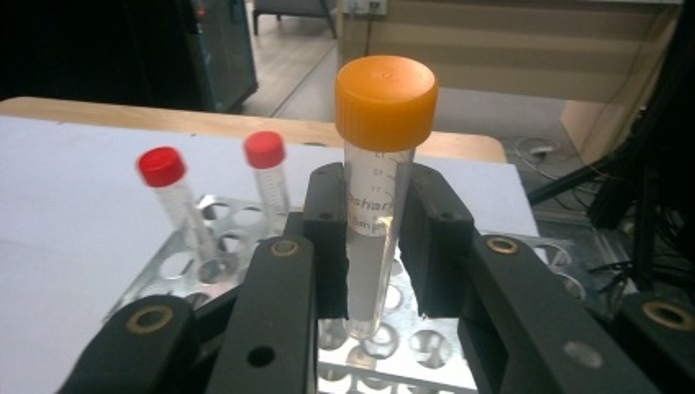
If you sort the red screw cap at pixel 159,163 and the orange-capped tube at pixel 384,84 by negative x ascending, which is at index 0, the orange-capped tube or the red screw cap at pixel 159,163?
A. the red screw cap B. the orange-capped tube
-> B
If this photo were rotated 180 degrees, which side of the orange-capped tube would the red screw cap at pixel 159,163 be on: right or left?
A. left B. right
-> B
